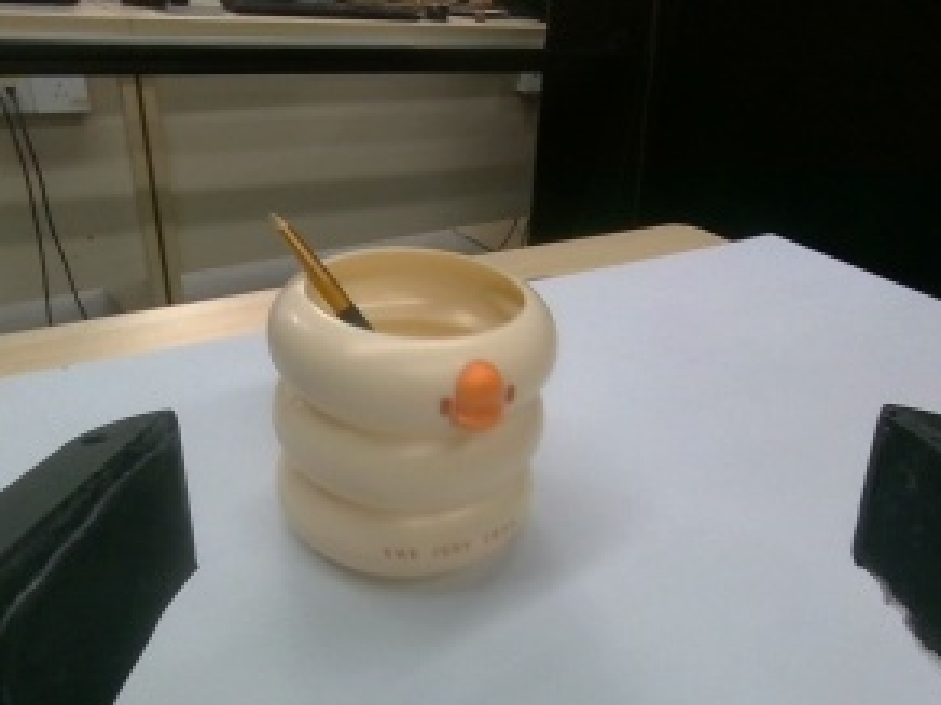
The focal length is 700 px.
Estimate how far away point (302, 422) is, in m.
0.239
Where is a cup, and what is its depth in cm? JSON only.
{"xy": [412, 412], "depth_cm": 21.7}
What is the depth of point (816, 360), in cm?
44.7
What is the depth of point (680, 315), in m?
0.489
